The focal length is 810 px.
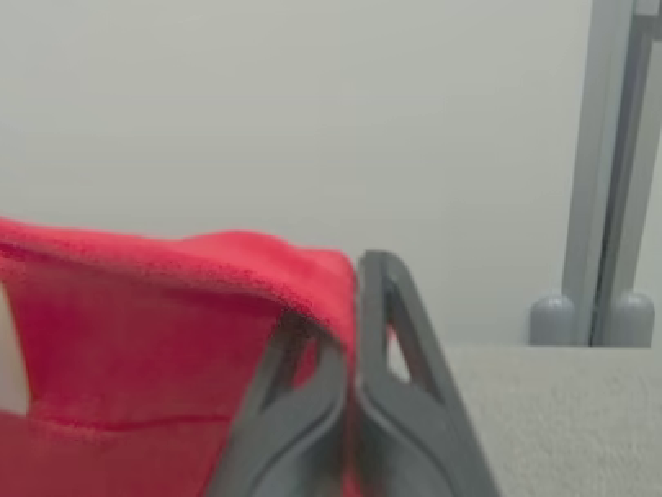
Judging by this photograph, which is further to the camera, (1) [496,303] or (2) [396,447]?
(1) [496,303]

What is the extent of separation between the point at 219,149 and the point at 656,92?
36.0cm

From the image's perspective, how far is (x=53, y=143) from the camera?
694mm

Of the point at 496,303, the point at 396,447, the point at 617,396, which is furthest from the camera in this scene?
the point at 496,303

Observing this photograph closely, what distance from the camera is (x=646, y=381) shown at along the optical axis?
15.90 inches

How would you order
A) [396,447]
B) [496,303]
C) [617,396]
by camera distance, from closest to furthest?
[396,447] → [617,396] → [496,303]

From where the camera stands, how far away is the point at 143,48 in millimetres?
650

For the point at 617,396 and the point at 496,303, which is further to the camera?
the point at 496,303

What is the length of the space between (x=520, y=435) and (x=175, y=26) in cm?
43.6

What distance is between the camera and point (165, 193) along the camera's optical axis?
0.707 metres

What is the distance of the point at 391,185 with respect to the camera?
0.689 meters

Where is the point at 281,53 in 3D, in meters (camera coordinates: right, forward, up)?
(-0.040, 0.644, 0.157)

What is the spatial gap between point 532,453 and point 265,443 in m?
0.296

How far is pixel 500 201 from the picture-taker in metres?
0.687

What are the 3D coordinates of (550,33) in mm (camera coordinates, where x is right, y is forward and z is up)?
(171, 621, 168)

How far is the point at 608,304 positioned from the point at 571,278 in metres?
0.043

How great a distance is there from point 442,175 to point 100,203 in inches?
11.85

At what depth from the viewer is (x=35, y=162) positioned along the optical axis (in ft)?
2.309

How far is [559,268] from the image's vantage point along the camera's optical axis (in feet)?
2.339

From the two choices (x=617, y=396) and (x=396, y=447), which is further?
(x=617, y=396)

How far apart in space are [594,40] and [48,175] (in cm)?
47.3

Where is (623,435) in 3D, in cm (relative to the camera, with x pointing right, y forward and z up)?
(13.0, 36.2, -8.4)

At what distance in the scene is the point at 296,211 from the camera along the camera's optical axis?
0.705 meters
